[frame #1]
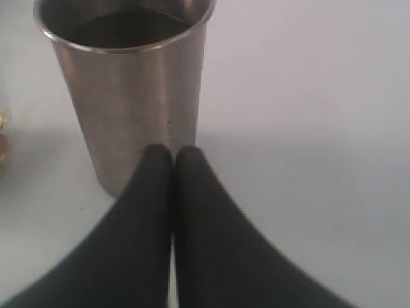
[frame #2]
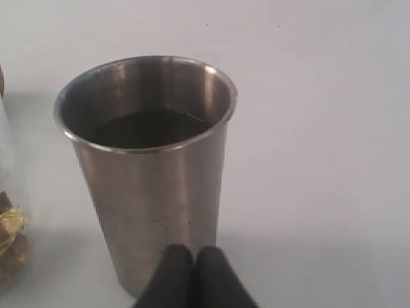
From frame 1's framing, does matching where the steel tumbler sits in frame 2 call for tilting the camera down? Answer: no
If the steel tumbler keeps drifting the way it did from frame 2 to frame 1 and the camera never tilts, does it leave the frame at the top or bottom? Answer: top
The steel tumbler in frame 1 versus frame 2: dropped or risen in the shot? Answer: risen
